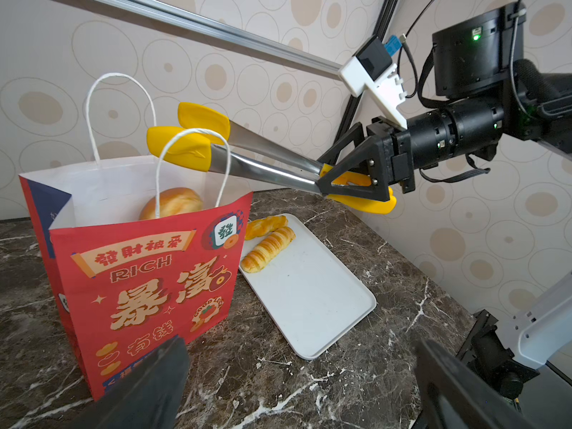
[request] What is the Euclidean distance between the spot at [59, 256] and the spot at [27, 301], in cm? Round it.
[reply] 34 centimeters
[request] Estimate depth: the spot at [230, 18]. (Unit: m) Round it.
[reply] 0.57 meters
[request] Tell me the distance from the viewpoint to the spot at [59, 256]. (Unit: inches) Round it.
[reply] 8 inches
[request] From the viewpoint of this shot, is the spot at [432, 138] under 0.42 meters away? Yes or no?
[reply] Yes
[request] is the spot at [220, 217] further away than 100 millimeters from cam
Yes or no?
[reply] Yes
